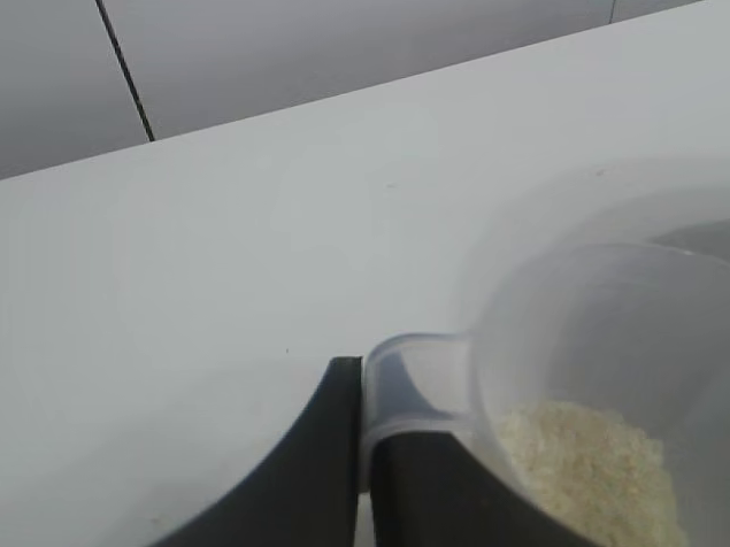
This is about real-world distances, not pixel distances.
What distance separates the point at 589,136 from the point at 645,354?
0.514ft

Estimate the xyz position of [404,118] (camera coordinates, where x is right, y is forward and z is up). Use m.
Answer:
(0.024, 0.363, 0.095)

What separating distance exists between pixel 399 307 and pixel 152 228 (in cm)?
14.0

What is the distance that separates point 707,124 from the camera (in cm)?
32.5

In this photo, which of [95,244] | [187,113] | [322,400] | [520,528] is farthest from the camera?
[187,113]

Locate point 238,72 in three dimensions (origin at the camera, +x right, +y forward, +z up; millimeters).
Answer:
(-88, 412, 140)

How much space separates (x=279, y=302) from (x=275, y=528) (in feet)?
0.637

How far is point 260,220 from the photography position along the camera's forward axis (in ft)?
0.988

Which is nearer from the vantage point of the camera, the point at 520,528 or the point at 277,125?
the point at 520,528

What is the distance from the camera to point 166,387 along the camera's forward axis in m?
0.228

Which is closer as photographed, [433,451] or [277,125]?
[433,451]

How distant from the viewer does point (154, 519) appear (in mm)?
191

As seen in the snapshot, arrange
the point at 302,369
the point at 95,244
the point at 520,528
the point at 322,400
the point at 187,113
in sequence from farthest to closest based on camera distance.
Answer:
the point at 187,113
the point at 95,244
the point at 302,369
the point at 322,400
the point at 520,528

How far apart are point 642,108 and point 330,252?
0.209 metres

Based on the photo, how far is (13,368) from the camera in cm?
24.3

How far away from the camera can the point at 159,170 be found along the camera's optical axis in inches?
13.63

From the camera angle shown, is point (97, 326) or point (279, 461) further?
point (97, 326)

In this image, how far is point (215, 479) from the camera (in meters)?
0.199

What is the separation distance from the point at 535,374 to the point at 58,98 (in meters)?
0.335

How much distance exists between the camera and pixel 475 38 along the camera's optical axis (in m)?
0.465

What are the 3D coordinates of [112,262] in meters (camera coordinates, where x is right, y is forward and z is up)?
(-0.121, 0.287, 0.005)

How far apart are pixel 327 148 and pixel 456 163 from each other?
0.253 feet

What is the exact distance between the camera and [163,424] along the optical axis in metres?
0.217
